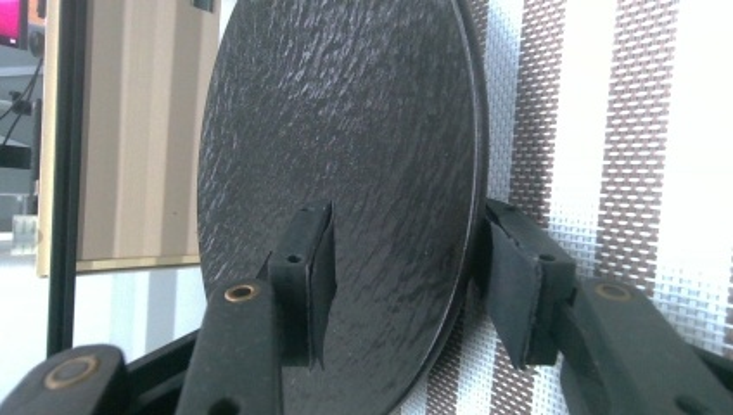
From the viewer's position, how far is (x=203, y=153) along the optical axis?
0.23 m

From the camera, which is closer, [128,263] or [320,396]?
[320,396]

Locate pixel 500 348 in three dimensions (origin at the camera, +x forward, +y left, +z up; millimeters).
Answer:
(102, -37, -39)

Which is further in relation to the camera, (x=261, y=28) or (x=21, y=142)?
(x=21, y=142)

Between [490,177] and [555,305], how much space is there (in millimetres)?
48

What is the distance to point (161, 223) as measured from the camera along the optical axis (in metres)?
1.11

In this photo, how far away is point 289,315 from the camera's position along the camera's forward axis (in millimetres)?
75

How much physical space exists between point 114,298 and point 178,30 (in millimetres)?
792

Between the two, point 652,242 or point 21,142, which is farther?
point 21,142

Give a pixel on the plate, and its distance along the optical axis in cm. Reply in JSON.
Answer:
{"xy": [346, 130], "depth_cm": 14.1}

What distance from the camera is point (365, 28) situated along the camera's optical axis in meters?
0.13

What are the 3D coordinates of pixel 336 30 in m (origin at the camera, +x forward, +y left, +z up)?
(0.144, 0.011, 0.068)

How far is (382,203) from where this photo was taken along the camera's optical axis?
12.3 centimetres

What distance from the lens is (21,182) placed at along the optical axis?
1271mm

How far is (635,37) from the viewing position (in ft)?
0.26

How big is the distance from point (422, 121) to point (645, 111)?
0.167 feet

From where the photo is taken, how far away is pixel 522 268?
0.224 ft

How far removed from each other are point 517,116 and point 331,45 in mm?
83
